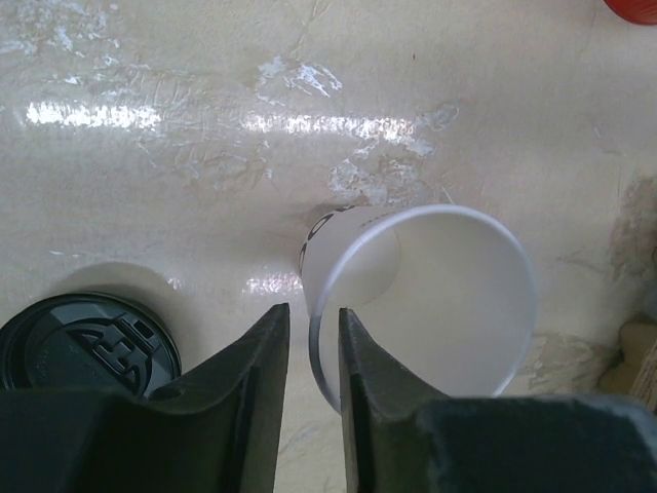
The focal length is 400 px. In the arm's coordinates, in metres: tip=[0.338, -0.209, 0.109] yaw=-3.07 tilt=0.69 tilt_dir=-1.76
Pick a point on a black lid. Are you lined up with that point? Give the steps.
Black lid: pixel (80, 339)
Spot straight below the gripper: (312, 315)
Error right in the picture ~ -0.111 m
Error up in the picture ~ -0.035 m
Picture right, in the arm's axes = (cos(yaw), sin(yaw)) = (cos(-3.07), sin(-3.07)) = (-0.997, -0.072)
Picture up, in the arm's axes = (-sin(yaw), cos(yaw)) = (0.072, -0.997)
Move = error right * picture right + error up * picture up = -0.111 * (-0.997, -0.072) + (-0.035) * (0.072, -0.997) = (0.108, 0.043) m
New position = tip + move = (0.338, -0.209) + (0.108, 0.043) = (0.446, -0.166) m
Length of the move = sqrt(0.108**2 + 0.043**2) = 0.116 m
Lined up (within 0.02 m)? 0.116 >= 0.02, so no
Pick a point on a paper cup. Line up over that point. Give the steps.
Paper cup: pixel (434, 277)
Spot straight below the gripper: (312, 315)
Error right in the picture ~ 0.071 m
Error up in the picture ~ -0.001 m
Picture right, in the arm's axes = (cos(yaw), sin(yaw)) = (cos(-3.07), sin(-3.07)) = (-0.997, -0.072)
Picture up, in the arm's axes = (-sin(yaw), cos(yaw)) = (0.072, -0.997)
Move = error right * picture right + error up * picture up = 0.071 * (-0.997, -0.072) + (-0.001) * (0.072, -0.997) = (-0.071, -0.004) m
New position = tip + move = (0.338, -0.209) + (-0.071, -0.004) = (0.267, -0.213) m
Length of the move = sqrt((-0.071)**2 + (-0.004)**2) = 0.071 m
Lined up before moving (within 0.02 m)? 0.071 >= 0.02, so no
